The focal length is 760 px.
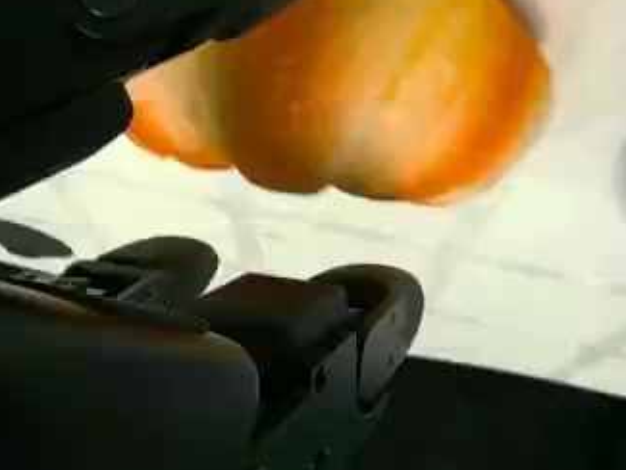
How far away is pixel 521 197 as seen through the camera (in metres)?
0.23

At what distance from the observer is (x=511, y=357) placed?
41.1cm

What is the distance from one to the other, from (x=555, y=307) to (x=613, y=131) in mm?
145

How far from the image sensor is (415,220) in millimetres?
269

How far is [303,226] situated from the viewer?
0.30 m

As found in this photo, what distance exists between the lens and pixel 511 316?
0.35 metres

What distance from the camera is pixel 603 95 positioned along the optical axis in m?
0.18

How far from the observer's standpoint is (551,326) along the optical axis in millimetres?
348

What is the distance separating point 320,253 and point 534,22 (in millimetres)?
173

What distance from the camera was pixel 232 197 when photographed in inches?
11.28

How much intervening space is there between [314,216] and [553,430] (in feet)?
1.72

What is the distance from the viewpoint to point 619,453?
705 mm

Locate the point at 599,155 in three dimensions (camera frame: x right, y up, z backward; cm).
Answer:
(7.5, 2.1, -20.2)

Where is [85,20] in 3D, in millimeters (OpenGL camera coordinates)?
(-23, 22, -74)

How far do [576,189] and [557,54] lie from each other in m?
0.07

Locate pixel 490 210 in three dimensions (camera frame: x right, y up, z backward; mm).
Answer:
(57, 8, -247)
